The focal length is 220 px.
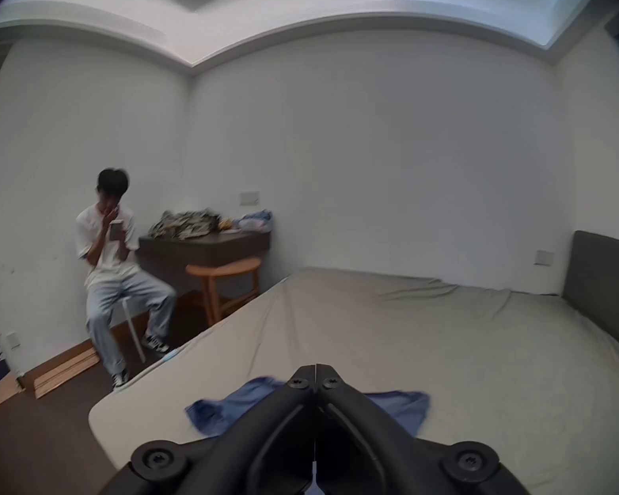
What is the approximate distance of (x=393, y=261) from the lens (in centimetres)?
139.3

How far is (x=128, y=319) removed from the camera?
1040 mm

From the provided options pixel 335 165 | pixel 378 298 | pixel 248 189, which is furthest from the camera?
pixel 248 189

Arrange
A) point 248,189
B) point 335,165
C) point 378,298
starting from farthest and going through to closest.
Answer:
1. point 248,189
2. point 335,165
3. point 378,298

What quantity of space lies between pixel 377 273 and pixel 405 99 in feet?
3.896

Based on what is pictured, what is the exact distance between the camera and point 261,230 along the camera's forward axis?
1.552 metres

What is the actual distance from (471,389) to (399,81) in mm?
1684

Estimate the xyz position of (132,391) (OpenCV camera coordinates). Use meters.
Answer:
(-0.461, 0.357, 0.378)

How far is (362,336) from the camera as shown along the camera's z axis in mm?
723

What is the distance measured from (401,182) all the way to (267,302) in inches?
41.35

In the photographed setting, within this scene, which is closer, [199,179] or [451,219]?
[451,219]

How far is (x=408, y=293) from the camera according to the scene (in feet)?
3.656

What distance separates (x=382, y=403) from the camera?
16.16 inches

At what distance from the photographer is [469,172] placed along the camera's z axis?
1128 mm

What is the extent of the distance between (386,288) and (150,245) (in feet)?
5.272

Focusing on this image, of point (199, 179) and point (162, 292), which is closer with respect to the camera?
point (162, 292)

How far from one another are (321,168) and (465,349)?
1.313 metres

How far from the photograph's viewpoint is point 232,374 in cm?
51.5

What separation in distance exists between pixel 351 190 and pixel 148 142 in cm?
171.4

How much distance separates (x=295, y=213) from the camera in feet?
5.179

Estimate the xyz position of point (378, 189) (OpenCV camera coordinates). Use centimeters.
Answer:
(43.4, -37.2, 135.5)

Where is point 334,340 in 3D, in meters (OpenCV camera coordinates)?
(0.083, 0.309, 0.709)

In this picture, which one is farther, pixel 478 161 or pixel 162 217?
pixel 162 217
